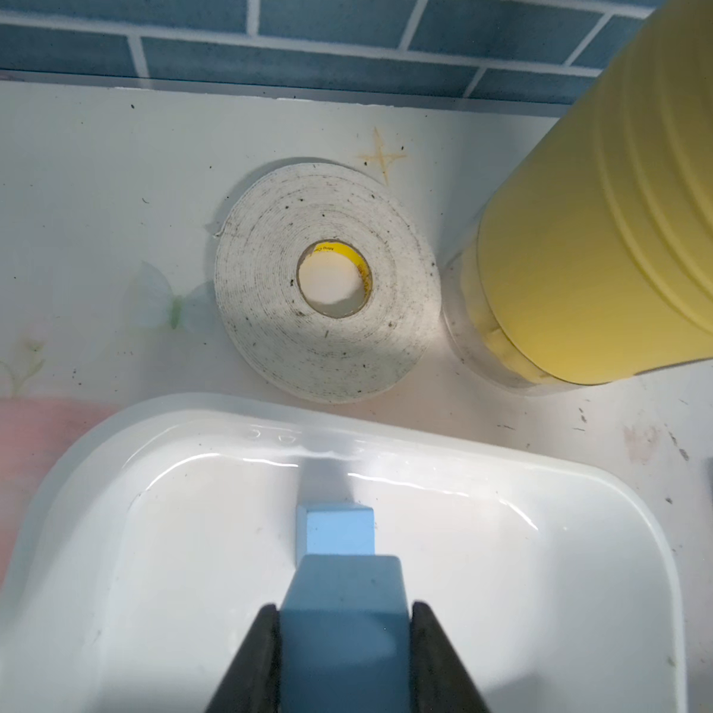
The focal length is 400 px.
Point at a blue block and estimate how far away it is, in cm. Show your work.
Position in the image: (343, 622)
Edges: (280, 633), (409, 633)
Size in the image = 409 − 280 = 129 px
Real size ≈ 2.6 cm
Depth = focal length × real size ÷ size in the image = 400 × 2.6 ÷ 129 = 8.1 cm
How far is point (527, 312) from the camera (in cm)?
17.3
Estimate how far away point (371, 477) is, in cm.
20.3
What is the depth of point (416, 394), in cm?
21.6
